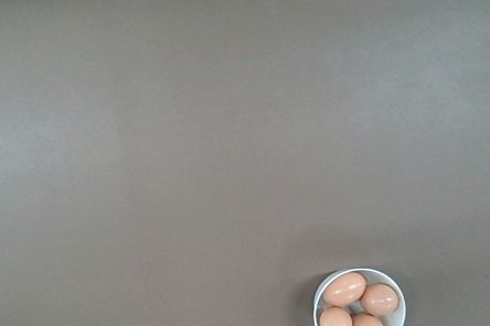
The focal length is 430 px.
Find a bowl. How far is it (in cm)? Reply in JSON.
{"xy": [394, 322], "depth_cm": 54.3}
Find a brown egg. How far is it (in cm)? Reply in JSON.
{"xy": [379, 300], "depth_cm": 53.8}
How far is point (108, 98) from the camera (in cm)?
55.6
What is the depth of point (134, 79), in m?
0.55
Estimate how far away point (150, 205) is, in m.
0.57
